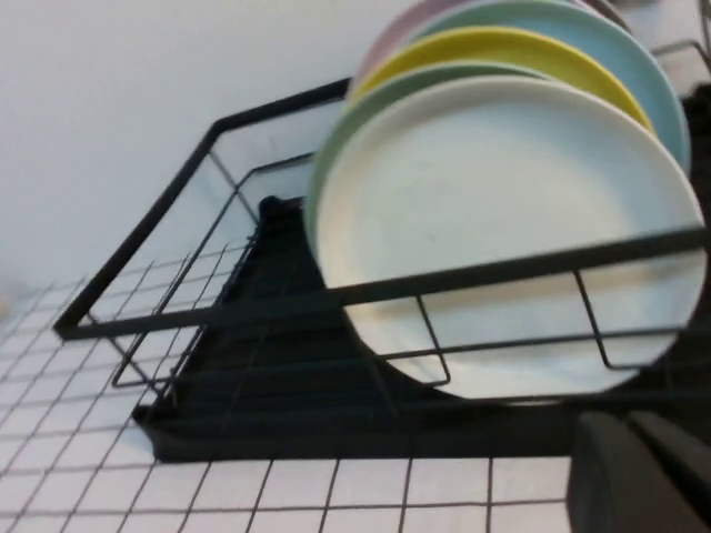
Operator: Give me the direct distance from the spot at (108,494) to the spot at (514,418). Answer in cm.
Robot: 30.5 cm.
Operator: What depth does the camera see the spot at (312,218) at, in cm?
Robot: 38.2 cm.
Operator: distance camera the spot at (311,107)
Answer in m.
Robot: 0.618 m.
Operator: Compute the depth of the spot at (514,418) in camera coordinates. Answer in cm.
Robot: 39.0 cm.
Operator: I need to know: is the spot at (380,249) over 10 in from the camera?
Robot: Yep.
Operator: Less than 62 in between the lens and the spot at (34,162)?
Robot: Yep.
